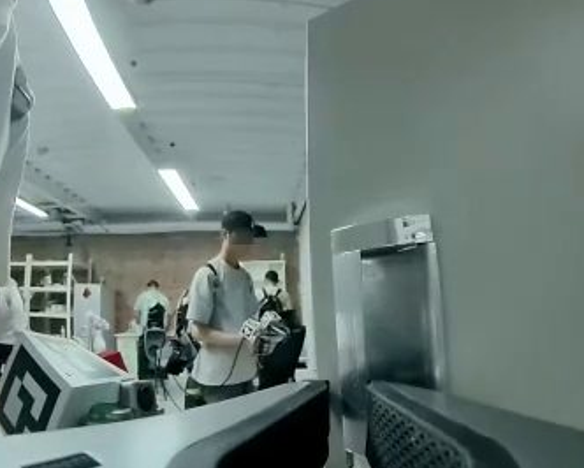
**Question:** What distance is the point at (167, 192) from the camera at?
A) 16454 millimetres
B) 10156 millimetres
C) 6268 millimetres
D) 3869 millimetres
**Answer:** D) 3869 millimetres

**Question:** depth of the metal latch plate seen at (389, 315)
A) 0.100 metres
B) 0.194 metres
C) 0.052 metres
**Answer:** A) 0.100 metres

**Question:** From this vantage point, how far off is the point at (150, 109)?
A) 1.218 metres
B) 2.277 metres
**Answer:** B) 2.277 metres

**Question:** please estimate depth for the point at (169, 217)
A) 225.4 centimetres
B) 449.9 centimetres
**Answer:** B) 449.9 centimetres

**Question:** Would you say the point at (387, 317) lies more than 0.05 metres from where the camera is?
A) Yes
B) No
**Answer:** A) Yes

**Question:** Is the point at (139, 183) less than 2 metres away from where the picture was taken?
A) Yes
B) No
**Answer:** B) No

